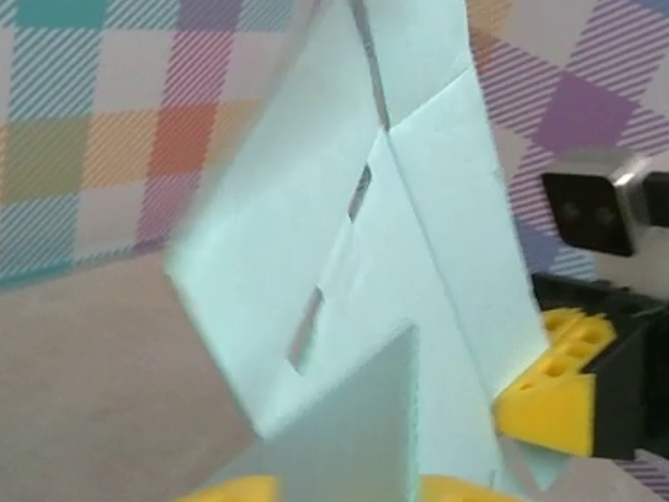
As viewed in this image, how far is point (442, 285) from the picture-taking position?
233 millimetres

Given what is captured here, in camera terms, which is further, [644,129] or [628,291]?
[644,129]

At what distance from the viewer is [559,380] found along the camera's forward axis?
26.6 centimetres

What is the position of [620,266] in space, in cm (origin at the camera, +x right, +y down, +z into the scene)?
(13.0, 0.7, 31.5)

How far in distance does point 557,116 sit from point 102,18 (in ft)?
1.61

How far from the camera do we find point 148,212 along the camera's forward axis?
2.753ft

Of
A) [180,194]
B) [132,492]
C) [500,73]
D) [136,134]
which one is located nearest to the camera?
[132,492]

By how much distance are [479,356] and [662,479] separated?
65.9 cm

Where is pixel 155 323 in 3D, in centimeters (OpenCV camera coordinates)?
(-18.4, 7.4, 72.1)

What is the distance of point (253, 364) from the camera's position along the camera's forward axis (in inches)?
5.95

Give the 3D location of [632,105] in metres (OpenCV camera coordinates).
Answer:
(0.314, -0.153, 0.730)

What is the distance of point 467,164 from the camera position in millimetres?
227

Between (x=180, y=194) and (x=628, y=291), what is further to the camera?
(x=180, y=194)

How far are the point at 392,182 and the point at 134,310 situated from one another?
0.57 metres

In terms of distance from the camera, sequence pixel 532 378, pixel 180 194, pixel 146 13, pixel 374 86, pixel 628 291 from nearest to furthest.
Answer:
pixel 374 86, pixel 532 378, pixel 628 291, pixel 146 13, pixel 180 194

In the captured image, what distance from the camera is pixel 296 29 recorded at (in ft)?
2.86

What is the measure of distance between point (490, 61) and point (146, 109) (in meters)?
0.40

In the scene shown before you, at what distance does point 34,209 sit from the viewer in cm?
70.6

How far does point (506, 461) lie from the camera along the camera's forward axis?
280 millimetres

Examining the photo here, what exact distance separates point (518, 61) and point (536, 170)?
0.413 ft

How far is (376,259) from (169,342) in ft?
1.78

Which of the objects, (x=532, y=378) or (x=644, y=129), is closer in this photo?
(x=532, y=378)

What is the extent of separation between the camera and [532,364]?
0.28m
